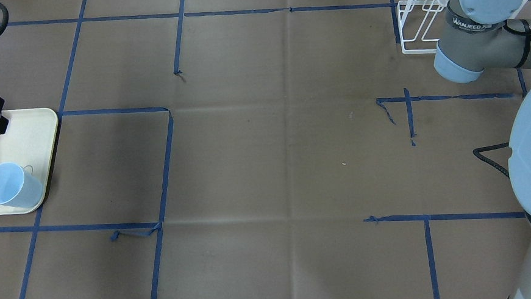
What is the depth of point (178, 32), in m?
0.979
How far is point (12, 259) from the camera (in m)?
0.785
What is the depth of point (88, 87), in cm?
93.2
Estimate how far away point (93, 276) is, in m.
0.767
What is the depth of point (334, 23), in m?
0.955
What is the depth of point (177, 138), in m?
0.868
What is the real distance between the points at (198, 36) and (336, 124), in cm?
37.4
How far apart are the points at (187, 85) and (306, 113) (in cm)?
26.3
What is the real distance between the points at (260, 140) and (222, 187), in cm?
12.0
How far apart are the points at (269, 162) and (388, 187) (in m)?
0.231
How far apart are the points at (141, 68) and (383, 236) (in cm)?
61.4
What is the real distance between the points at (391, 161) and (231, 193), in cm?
31.5
